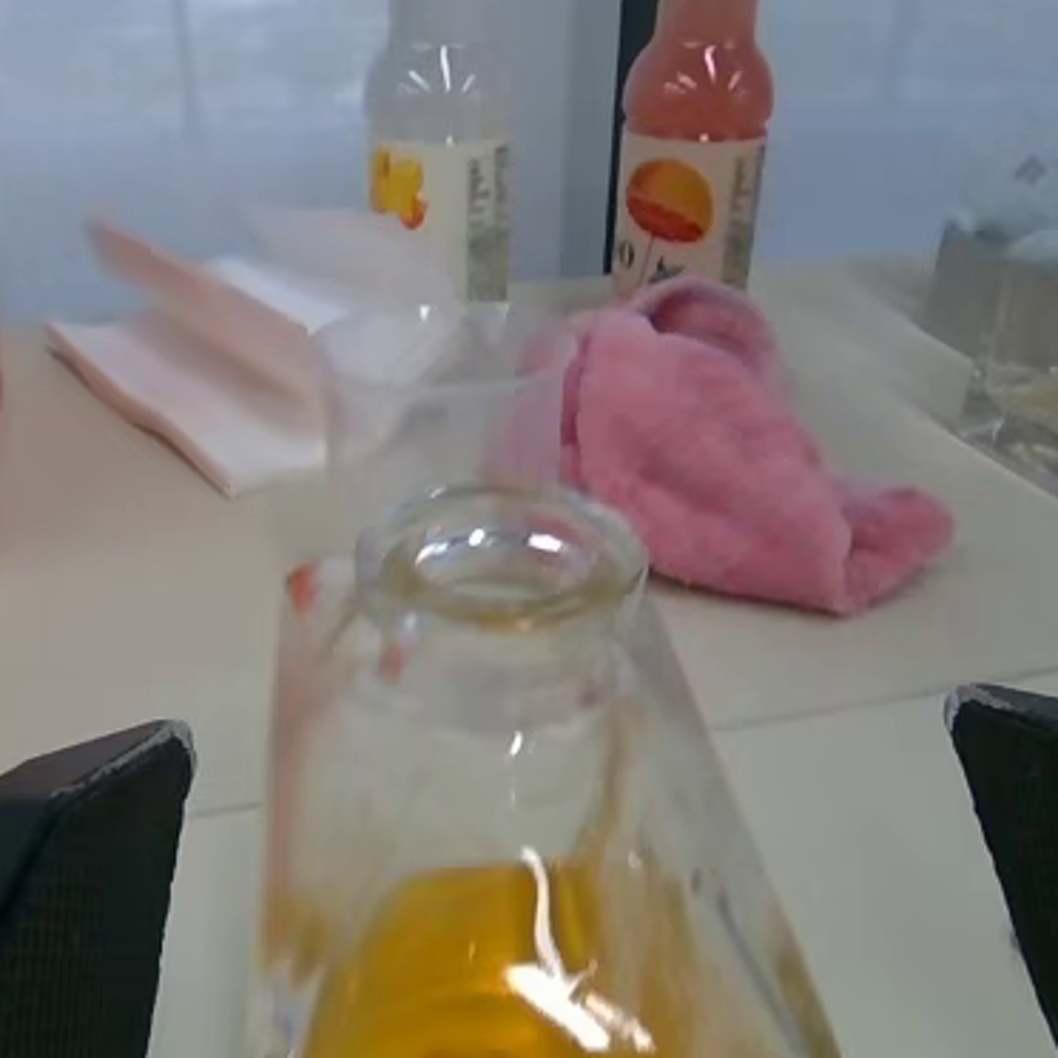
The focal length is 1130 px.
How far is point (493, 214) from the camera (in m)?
0.488
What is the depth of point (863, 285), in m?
0.641
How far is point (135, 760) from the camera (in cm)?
8.6
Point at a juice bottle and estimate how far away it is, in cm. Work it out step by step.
Position in the image: (701, 83)
Edge pixels: (627, 122), (763, 131)
Size in the image = √((763 - 627)² + (131 - 122)²) = 136 px
Physical size ≈ 5.8 cm
Distance = focal length × physical size / size in the image = 1130 × 5.8 / 136 = 48.2 cm
